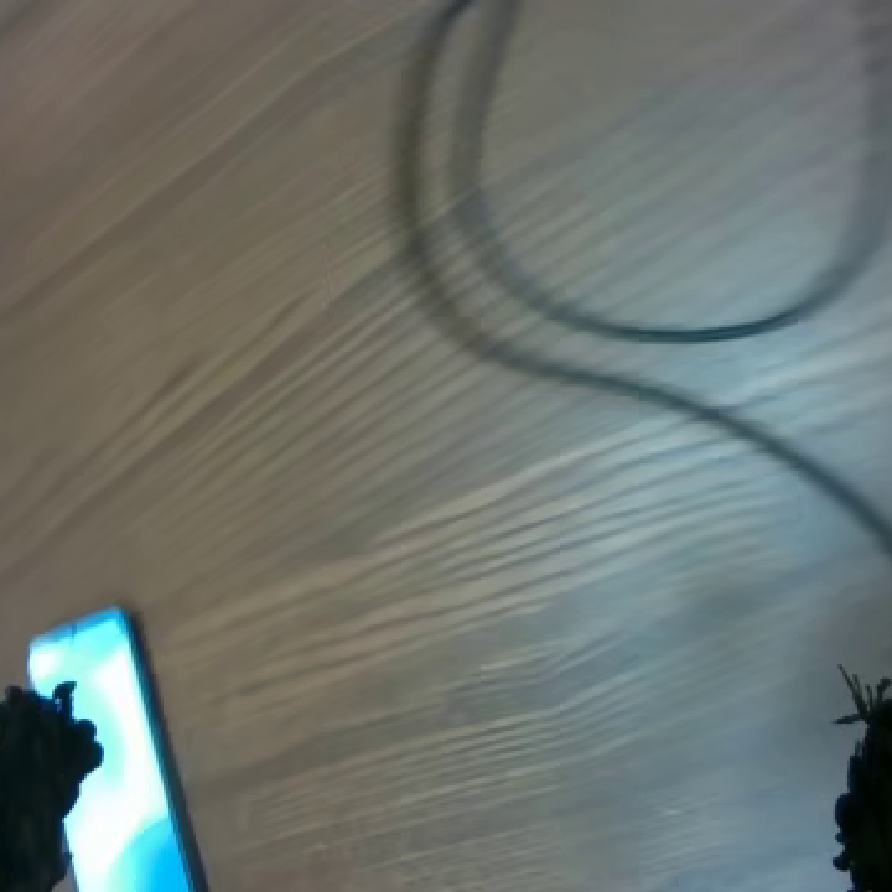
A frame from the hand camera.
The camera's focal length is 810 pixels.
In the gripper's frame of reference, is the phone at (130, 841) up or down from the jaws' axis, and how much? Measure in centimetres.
Down: 26.9 cm
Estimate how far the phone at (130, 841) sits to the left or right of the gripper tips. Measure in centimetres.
Left: 17.0 cm
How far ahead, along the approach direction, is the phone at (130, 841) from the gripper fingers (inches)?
Approx. 7.9 in
